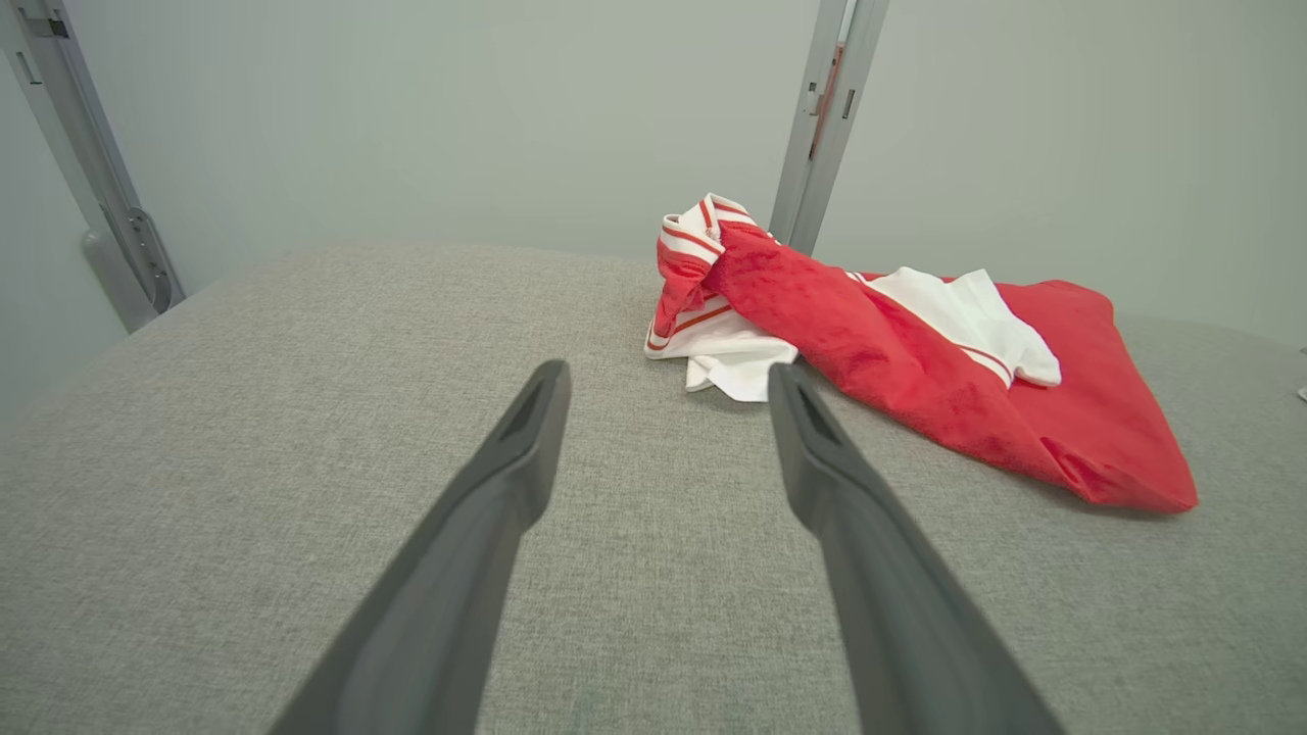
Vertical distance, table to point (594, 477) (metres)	0.000
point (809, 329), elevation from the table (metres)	0.033
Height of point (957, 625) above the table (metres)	0.131
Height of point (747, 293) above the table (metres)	0.040
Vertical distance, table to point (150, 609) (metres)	0.000
